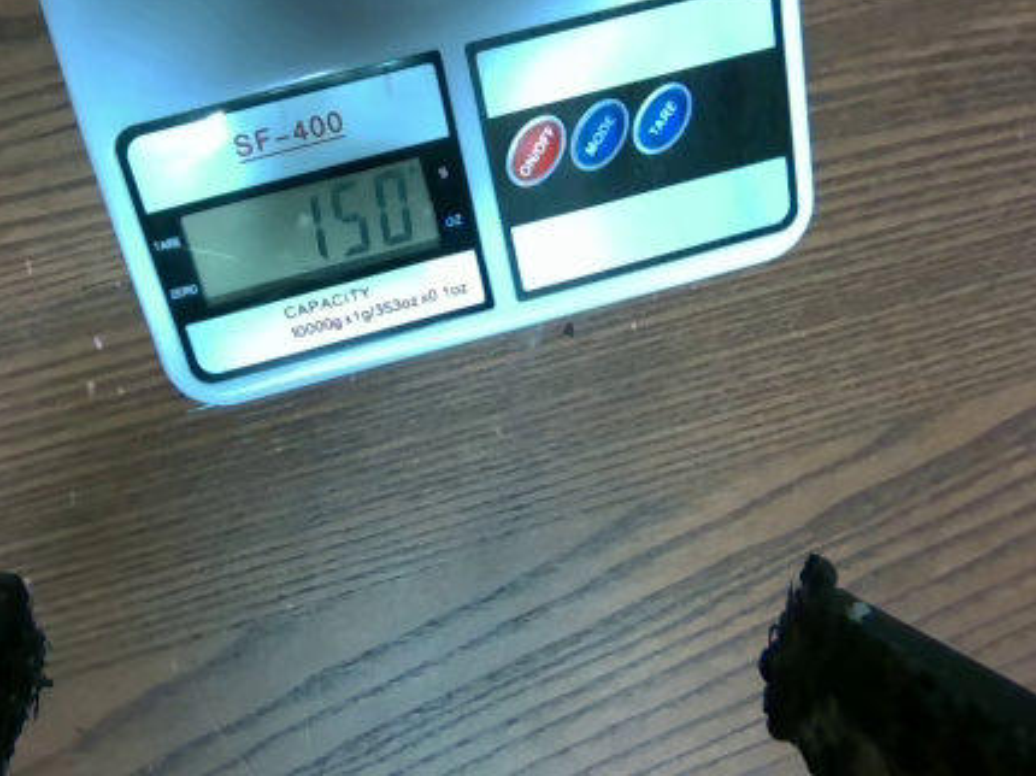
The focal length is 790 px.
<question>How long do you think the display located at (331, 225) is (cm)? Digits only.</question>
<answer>5.1</answer>
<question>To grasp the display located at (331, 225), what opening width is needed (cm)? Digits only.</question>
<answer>2.0</answer>
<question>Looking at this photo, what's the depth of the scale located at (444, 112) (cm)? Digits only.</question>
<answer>16.2</answer>
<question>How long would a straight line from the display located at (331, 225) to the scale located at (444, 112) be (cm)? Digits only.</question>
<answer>3.3</answer>
